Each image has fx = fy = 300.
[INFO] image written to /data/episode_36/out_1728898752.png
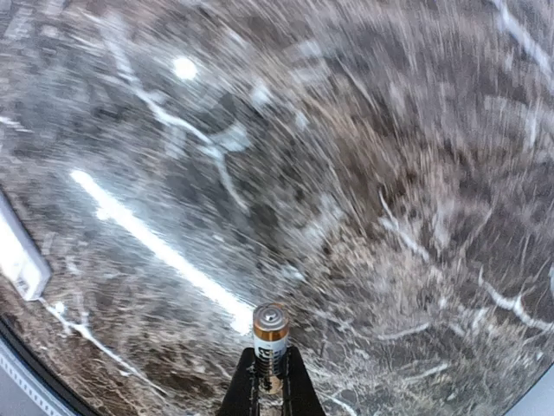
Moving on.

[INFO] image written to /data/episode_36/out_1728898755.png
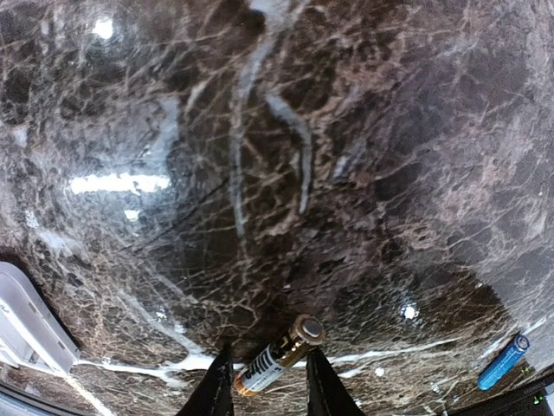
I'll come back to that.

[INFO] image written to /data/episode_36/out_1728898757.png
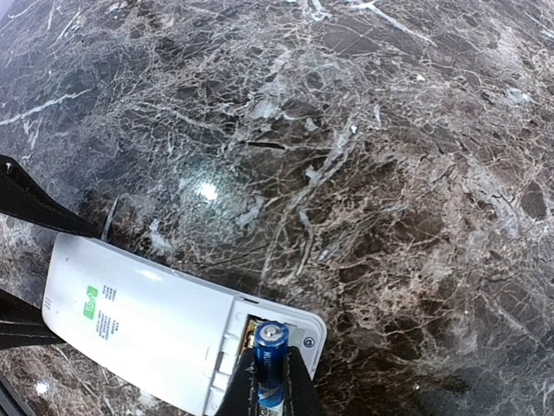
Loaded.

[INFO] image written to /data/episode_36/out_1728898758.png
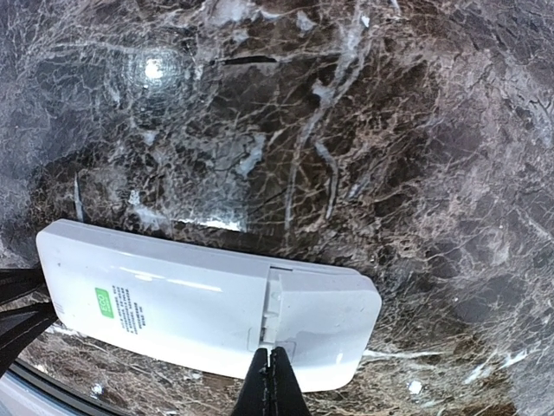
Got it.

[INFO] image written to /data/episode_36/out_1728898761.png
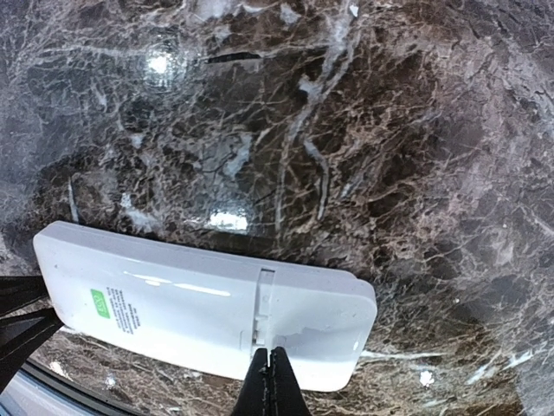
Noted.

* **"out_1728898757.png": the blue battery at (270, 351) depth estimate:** 80 mm
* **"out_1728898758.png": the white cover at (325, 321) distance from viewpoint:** 95 mm
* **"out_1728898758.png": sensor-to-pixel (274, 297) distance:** 95 mm
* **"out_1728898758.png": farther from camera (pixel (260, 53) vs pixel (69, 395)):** Pixel (69, 395)
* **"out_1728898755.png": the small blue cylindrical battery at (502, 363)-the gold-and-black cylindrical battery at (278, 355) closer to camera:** The gold-and-black cylindrical battery
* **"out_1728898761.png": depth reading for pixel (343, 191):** 92 mm
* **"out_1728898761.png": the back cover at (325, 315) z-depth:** 92 mm
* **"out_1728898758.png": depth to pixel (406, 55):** 79 mm
